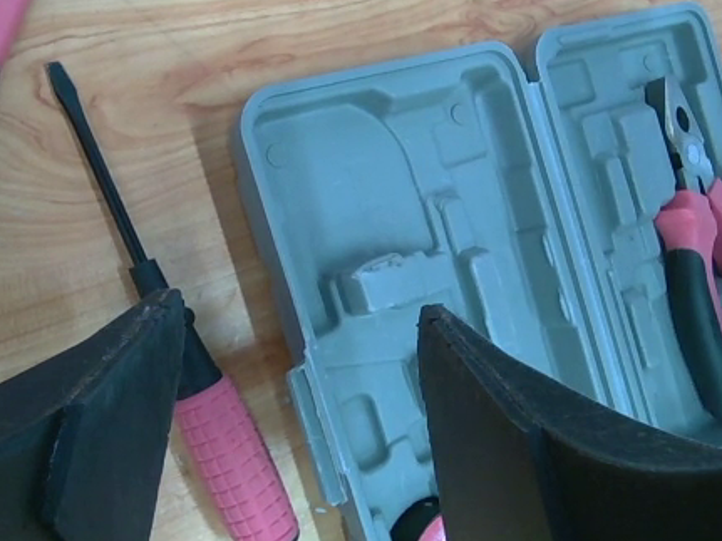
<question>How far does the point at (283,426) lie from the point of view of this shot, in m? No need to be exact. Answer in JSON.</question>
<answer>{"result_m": 0.22}</answer>
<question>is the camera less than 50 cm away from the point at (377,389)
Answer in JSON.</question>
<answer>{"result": true}</answer>
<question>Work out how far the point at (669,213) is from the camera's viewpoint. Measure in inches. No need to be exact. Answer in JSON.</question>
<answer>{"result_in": 12}</answer>
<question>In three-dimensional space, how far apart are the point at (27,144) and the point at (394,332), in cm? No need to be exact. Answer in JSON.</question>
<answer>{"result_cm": 13}</answer>
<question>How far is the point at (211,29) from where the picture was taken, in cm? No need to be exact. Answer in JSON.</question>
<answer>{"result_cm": 21}</answer>
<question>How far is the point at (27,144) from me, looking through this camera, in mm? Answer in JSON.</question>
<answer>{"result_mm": 183}</answer>
